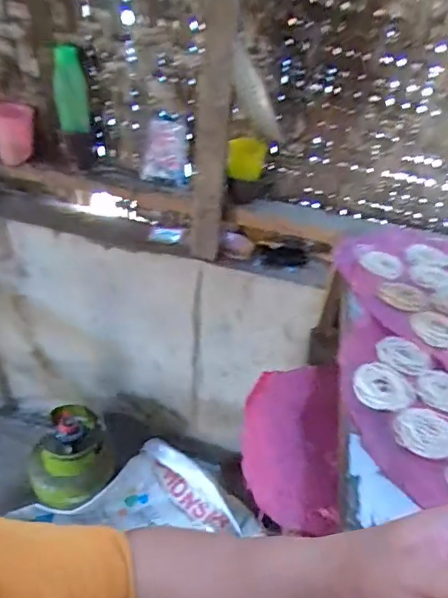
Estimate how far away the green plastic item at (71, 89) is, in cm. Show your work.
Endpoints: (66, 44), (74, 133)
Actual span ~ 19.5 cm
Apparent span = sqrt((74 - 66)**2 + (133 - 44)**2) = 89 px
Focal length ~ 490 px
Distance from the camera = focal length * actual span / apparent span = 490 * 19.5 / 89 = 107.4 cm
